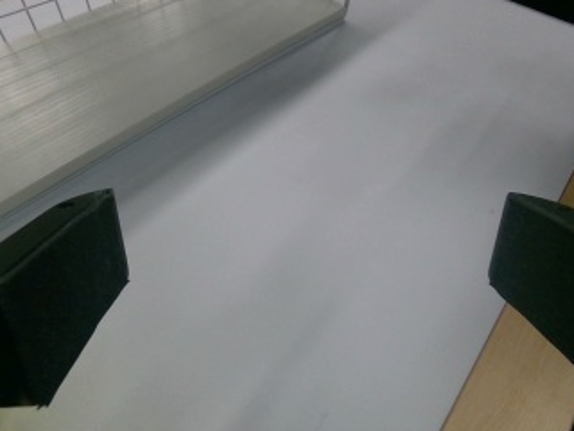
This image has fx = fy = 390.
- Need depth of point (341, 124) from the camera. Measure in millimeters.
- About 305 millimeters
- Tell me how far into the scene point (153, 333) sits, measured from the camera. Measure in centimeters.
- About 19.7 centimeters
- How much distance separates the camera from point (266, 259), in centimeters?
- About 22.9 centimeters
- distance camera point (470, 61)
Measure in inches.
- About 14.8 inches
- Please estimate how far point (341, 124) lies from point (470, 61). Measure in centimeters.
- About 17.1 centimeters
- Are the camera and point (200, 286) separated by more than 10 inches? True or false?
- False
